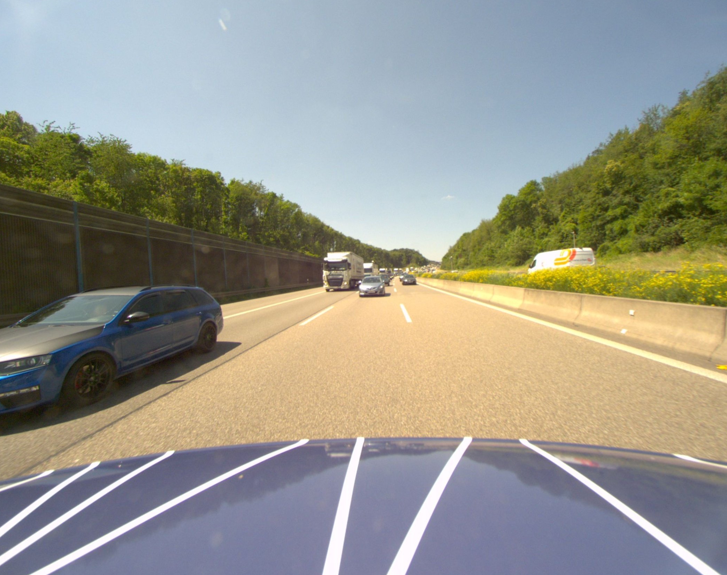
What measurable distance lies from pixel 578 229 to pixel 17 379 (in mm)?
74780

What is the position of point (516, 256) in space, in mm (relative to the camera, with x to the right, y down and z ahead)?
(38250, -7695, 79642)

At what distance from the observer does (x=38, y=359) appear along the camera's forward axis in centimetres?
367

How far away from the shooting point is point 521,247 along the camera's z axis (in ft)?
252

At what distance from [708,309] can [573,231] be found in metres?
65.8

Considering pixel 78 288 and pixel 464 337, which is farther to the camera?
pixel 78 288

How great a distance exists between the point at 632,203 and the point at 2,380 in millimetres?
63718

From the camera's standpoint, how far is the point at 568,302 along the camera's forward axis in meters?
9.00

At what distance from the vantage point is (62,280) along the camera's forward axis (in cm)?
1225

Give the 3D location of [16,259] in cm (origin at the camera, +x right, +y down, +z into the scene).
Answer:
(-1186, -95, 1071)

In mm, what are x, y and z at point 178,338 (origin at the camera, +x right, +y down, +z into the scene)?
(-3296, 903, 5642)

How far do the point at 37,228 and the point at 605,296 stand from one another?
18641mm

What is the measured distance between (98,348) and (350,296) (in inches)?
792

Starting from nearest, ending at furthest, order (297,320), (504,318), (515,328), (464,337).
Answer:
(464,337)
(515,328)
(504,318)
(297,320)

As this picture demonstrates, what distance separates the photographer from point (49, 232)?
1179cm

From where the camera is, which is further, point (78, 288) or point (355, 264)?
point (355, 264)

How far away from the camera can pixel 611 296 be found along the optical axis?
8283mm

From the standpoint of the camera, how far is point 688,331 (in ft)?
17.8

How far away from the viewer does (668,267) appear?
91.3 ft

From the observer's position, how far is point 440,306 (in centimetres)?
1495

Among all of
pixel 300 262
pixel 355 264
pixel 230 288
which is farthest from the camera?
pixel 300 262

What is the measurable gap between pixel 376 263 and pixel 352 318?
6555 centimetres

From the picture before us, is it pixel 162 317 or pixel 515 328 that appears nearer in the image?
pixel 162 317
